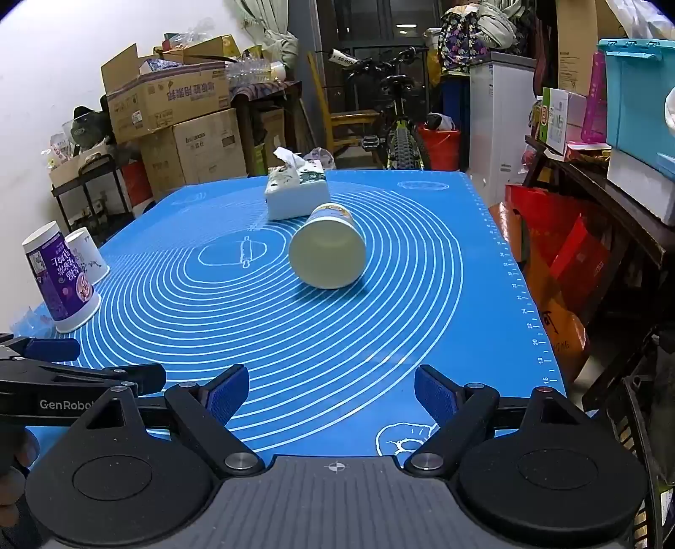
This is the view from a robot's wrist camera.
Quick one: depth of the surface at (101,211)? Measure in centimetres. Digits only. 104.3
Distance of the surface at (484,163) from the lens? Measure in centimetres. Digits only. 139.3
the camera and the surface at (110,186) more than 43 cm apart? yes
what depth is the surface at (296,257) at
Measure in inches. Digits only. 11.2
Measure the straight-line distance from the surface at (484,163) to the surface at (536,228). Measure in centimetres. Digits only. 70.6
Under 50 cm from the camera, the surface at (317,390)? yes
